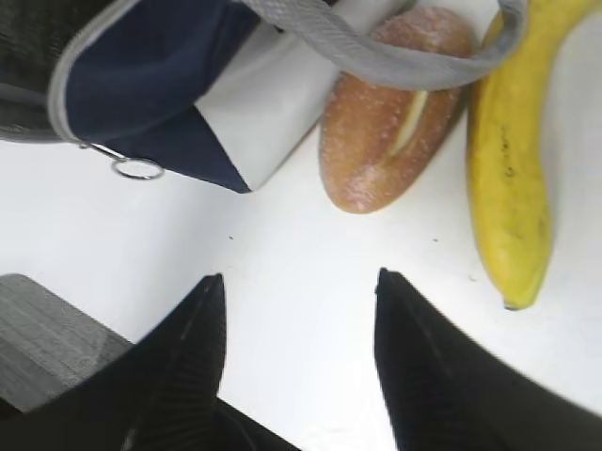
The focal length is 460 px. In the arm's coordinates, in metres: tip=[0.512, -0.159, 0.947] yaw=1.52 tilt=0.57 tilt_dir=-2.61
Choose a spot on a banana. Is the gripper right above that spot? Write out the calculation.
Banana: pixel (506, 178)
Where the gripper would land: (384, 260)
Offset right in the image ≈ 0.063 m
Offset up in the image ≈ 0.043 m
Image right, in the arm's axes = (cos(yaw), sin(yaw)) = (cos(1.52), sin(1.52)) = (0.051, 0.999)
Image up, in the arm's axes = (-sin(yaw), cos(yaw)) = (-0.999, 0.051)
Move = offset right · image right + offset up · image up = 0.063 · (0.051, 0.999) + 0.043 · (-0.999, 0.051) = (-0.040, 0.065) m
Target = tip + move = (0.512, -0.159) + (-0.040, 0.065) = (0.472, -0.094) m
Length of the move = √((-0.040)² + 0.065²) = 0.076 m
Lined up (within 0.02 m)? 0.076 ≥ 0.02, so no
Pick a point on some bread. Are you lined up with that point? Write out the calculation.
Bread: pixel (383, 133)
Where the gripper would land: (384, 260)
Offset right in the image ≈ 0.008 m
Offset up in the image ≈ 0.065 m
Image right, in the arm's axes = (cos(yaw), sin(yaw)) = (cos(1.52), sin(1.52)) = (0.051, 0.999)
Image up, in the arm's axes = (-sin(yaw), cos(yaw)) = (-0.999, 0.051)
Move = offset right · image right + offset up · image up = 0.008 · (0.051, 0.999) + 0.065 · (-0.999, 0.051) = (-0.065, 0.011) m
Target = tip + move = (0.512, -0.159) + (-0.065, 0.011) = (0.447, -0.148) m
Length of the move = √((-0.065)² + 0.011²) = 0.066 m
Lined up (within 0.02 m)? 0.066 ≥ 0.02, so no
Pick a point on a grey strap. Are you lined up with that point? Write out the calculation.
Grey strap: pixel (379, 63)
Where the gripper would land: (384, 260)
Offset right in the image ≈ 0.013 m
Offset up in the image ≈ 0.084 m
Image right, in the arm's axes = (cos(yaw), sin(yaw)) = (cos(1.52), sin(1.52)) = (0.051, 0.999)
Image up, in the arm's axes = (-sin(yaw), cos(yaw)) = (-0.999, 0.051)
Move = offset right · image right + offset up · image up = 0.013 · (0.051, 0.999) + 0.084 · (-0.999, 0.051) = (-0.083, 0.017) m
Target = tip + move = (0.512, -0.159) + (-0.083, 0.017) = (0.429, -0.142) m
Length of the move = √((-0.083)² + 0.017²) = 0.085 m
Lined up (within 0.02 m)? 0.085 ≥ 0.02, so no
